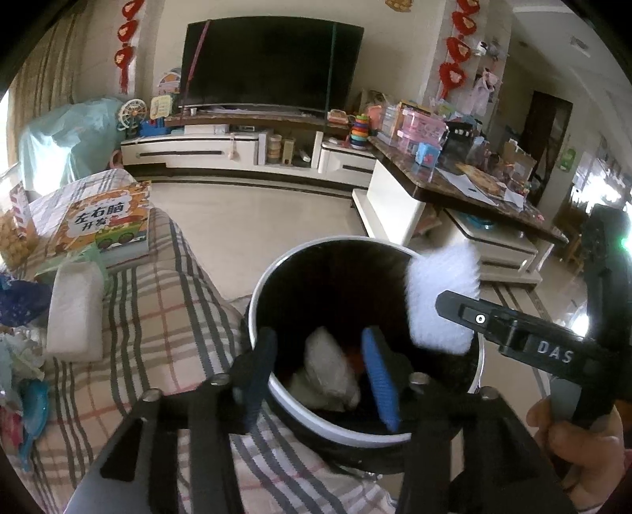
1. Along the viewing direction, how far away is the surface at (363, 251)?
roughly 0.262 m
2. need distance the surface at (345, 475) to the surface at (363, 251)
roughly 0.213 m
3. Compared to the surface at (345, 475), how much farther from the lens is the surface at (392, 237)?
roughly 0.887 m
